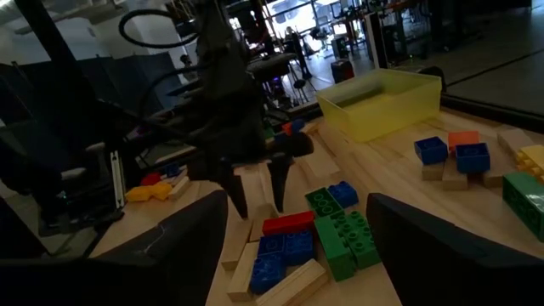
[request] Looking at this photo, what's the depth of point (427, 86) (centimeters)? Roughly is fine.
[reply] Approximately 49 cm.
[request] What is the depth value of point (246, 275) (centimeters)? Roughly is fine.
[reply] Approximately 30 cm.
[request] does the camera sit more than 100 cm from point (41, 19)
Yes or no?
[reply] No.
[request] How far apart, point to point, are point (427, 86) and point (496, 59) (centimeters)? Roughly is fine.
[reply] Approximately 353 cm.
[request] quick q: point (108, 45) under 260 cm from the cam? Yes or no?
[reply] No.
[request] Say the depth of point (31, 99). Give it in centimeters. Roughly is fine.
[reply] Approximately 269 cm.
